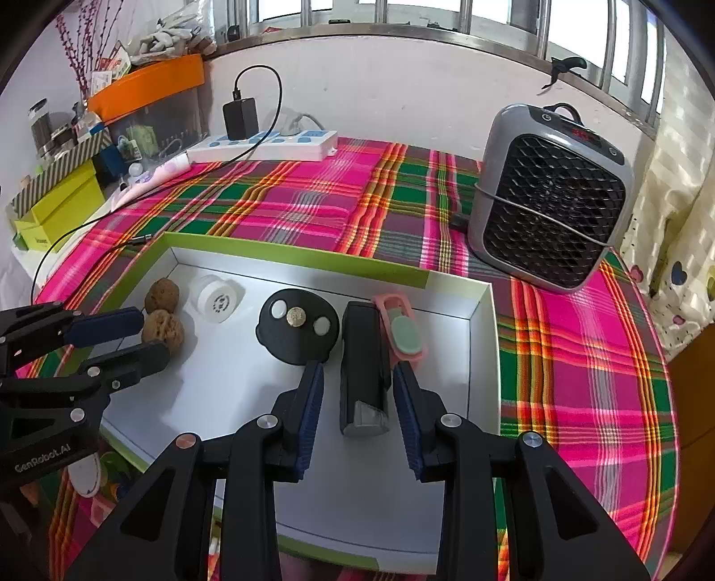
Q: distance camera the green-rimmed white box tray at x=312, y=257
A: about 16.2 cm
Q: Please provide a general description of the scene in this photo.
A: A black gripper reaches over a white tray with a green rim, which holds two walnuts and several other small objects. The tray rests on a table covered with a brightly coloured plaid cloth. A grey heater, a white power strip and some storage boxes are arranged behind and around it.
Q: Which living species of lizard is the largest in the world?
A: The Komodo dragon.
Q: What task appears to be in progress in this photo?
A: Grasping a black object in a tray.
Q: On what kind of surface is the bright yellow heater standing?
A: The heater is grey rather than bright yellow, and it stands on a plaid tablecloth.
